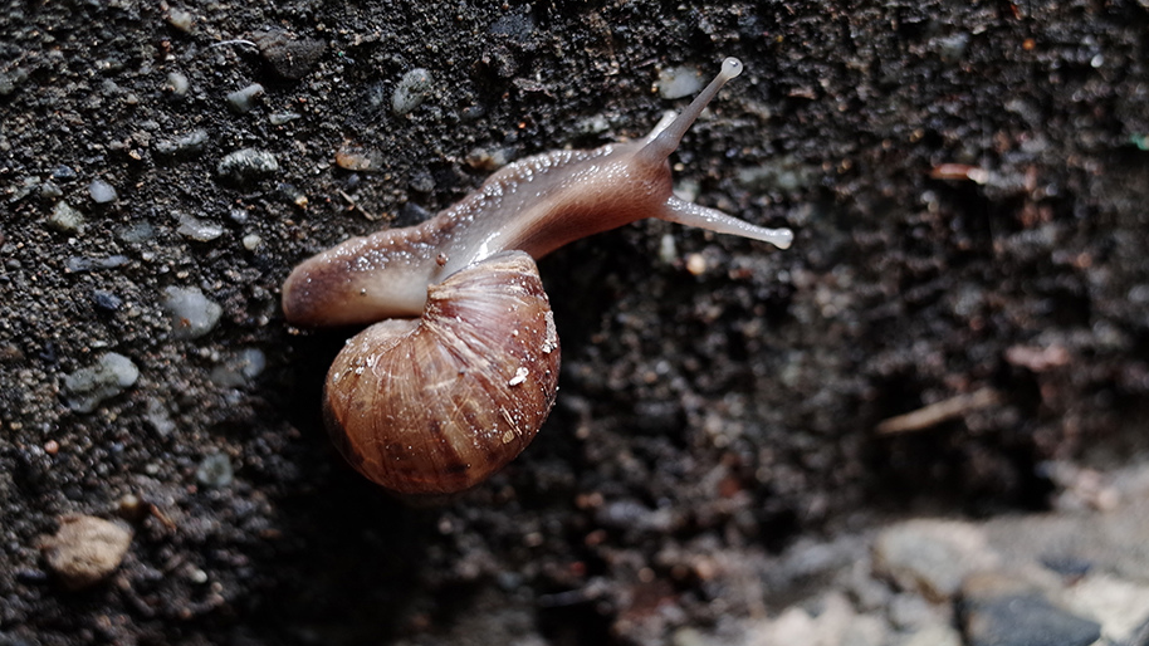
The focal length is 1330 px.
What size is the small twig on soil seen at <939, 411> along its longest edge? 0.5 inches.
